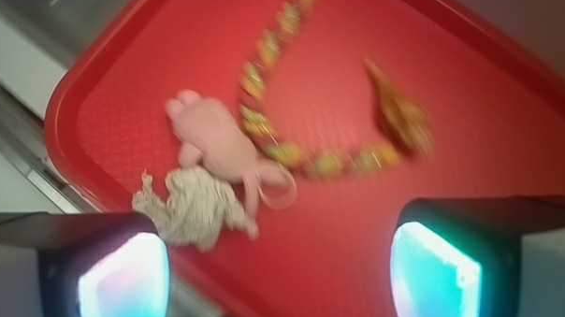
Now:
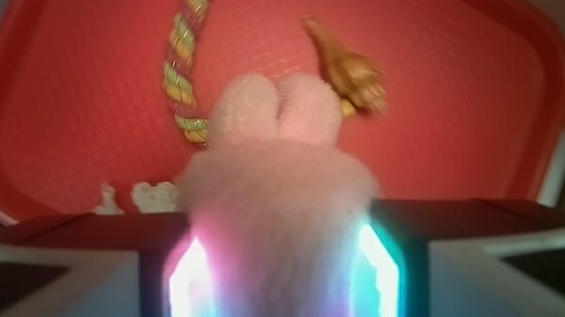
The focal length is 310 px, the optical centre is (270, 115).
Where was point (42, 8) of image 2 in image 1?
[153, 16]
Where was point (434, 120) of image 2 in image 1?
[476, 171]
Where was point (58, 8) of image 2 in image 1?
[166, 19]
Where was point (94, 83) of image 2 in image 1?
[180, 83]
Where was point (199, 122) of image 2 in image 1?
[264, 127]
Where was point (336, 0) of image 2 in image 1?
[395, 52]
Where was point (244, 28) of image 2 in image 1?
[314, 61]
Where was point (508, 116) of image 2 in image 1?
[546, 181]
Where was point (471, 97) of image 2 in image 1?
[512, 157]
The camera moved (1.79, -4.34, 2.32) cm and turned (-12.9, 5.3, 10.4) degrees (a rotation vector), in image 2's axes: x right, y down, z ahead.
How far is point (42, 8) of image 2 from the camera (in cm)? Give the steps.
Same point in image 1: (153, 16)
Lens distortion: too large to triangulate
Estimated depth: about 20.7 cm
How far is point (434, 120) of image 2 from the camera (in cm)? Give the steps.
Same point in image 1: (476, 171)
Lens distortion: too large to triangulate
Estimated depth: about 23.7 cm
